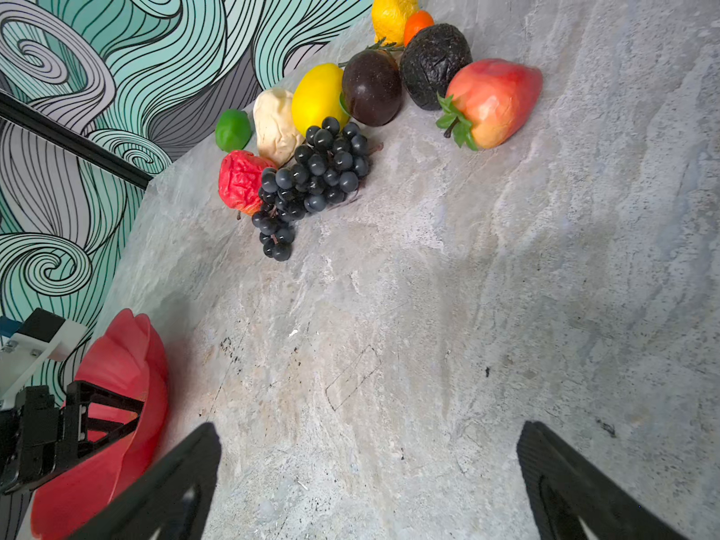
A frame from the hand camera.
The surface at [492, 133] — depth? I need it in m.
approx. 0.213 meters

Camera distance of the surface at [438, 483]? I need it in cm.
approx. 18.3 centimeters

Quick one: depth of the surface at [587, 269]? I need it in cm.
approx. 17.7 centimeters

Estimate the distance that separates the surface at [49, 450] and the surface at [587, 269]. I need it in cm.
approx. 41.8 centimeters

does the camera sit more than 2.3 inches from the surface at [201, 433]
yes

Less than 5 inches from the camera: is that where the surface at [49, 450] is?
no

